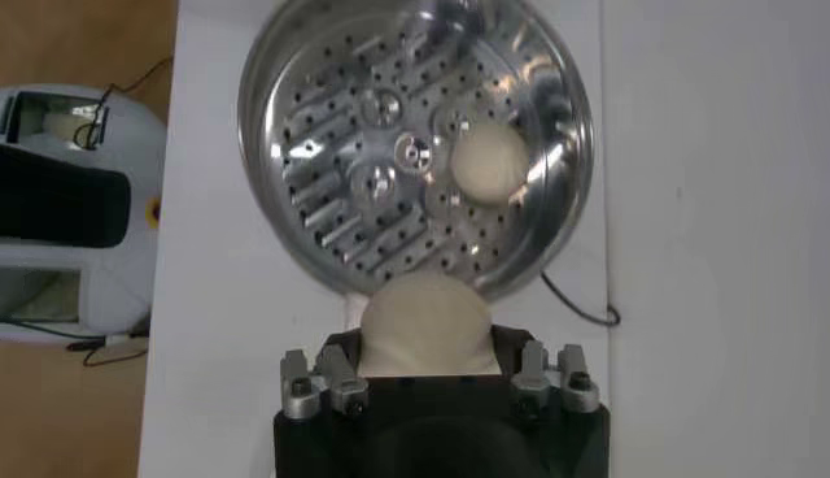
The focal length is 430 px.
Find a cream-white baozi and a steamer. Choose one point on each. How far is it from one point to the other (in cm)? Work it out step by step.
Cream-white baozi: at (424, 322), depth ≈ 22.2 cm
Steamer: at (416, 143), depth ≈ 41.6 cm
Difference across the image ≈ 13.9 cm
Depth difference = 41.6 - 22.2 = 19.4 cm
Total distance = √(difference across the image² + depth difference²) = √(13.9² + 19.4²) = 23.9 cm
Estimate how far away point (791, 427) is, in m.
0.616
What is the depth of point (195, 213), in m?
0.509
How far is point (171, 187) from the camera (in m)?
0.506
